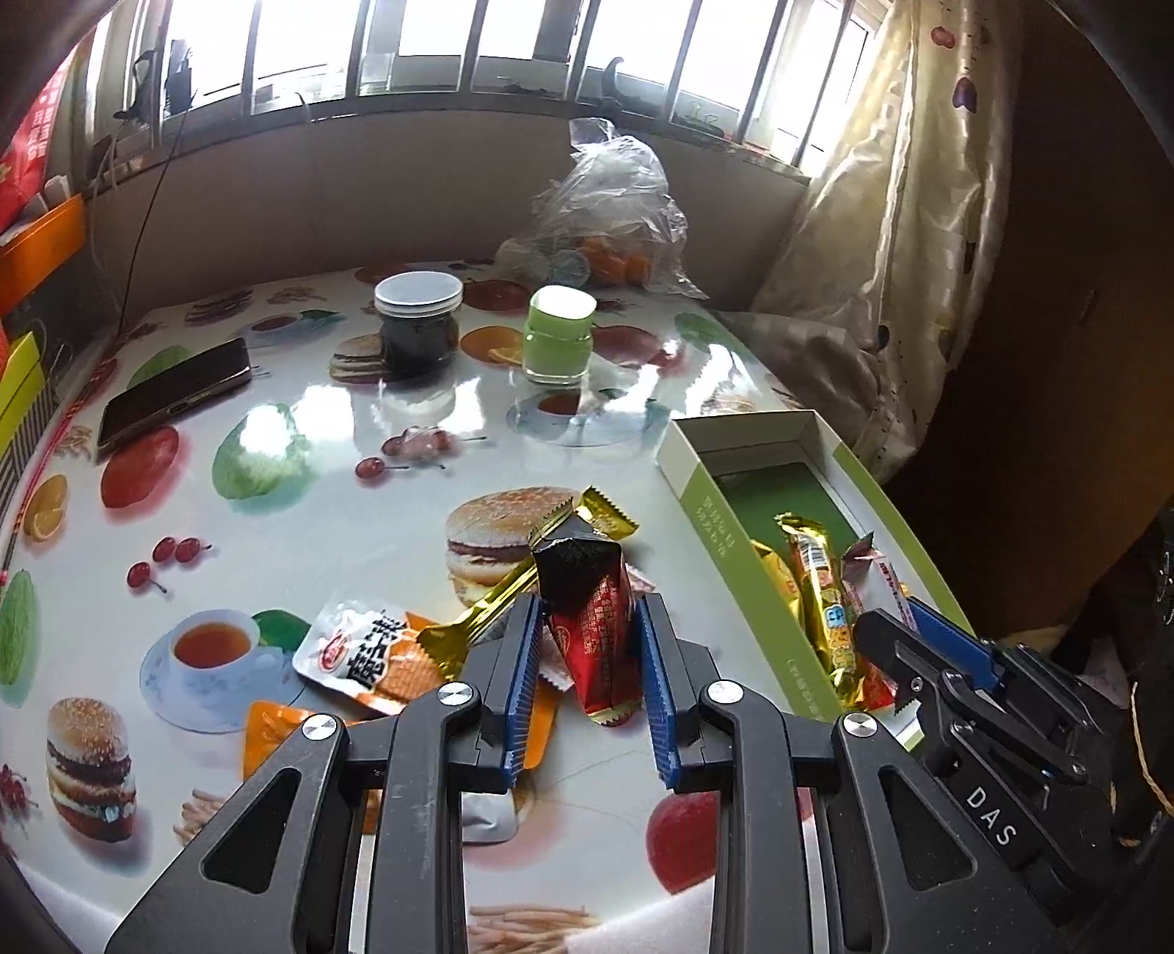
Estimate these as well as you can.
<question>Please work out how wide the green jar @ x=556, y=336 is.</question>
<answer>About 5.0 centimetres.</answer>
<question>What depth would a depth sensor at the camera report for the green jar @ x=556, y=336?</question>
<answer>About 31.4 centimetres.</answer>
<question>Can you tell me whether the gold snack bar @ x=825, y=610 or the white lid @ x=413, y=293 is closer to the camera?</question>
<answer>The gold snack bar.</answer>
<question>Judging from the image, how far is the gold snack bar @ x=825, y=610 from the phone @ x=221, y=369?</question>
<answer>About 47.0 centimetres.</answer>
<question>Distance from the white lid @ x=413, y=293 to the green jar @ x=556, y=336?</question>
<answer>About 11.4 centimetres.</answer>
